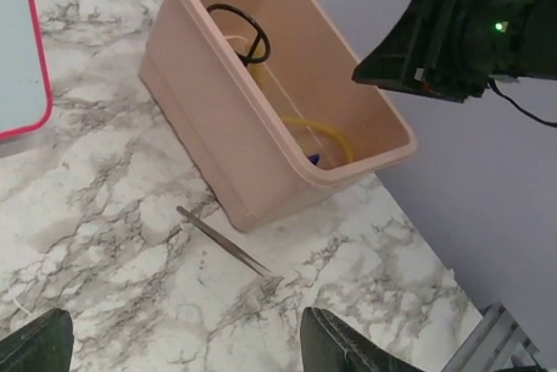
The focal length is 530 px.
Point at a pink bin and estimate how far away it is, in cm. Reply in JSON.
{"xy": [237, 112], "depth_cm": 52.0}
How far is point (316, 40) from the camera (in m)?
0.650
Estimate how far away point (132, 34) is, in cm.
67.3
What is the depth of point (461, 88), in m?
0.435
